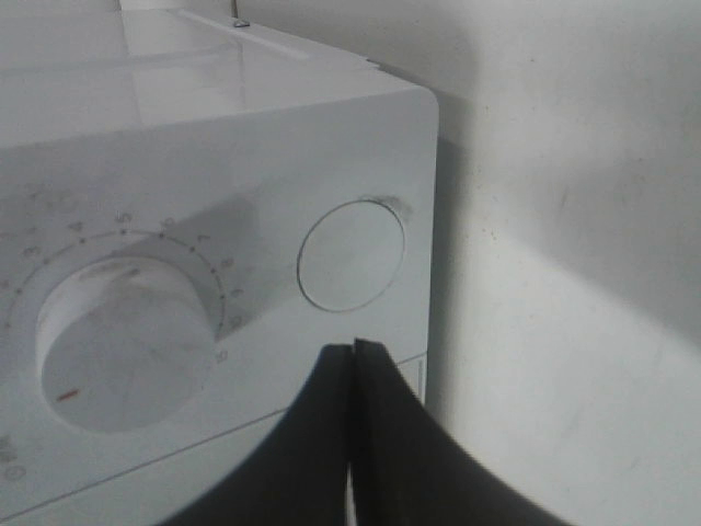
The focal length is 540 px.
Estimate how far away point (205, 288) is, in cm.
14.0
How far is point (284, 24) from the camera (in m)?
0.28
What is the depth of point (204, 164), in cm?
12.9
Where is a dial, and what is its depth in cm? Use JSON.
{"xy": [119, 340], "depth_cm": 11.8}
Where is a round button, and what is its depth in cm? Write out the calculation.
Location: (352, 254)
Endpoints: (307, 299), (395, 212)
Size in pixels = sqrt((395 - 307)^2 + (299 - 212)^2) = 124 px
Physical size ≈ 3.6 cm
Depth = focal length * physical size / size in pixels = 540 * 3.6 / 124 = 15.7 cm
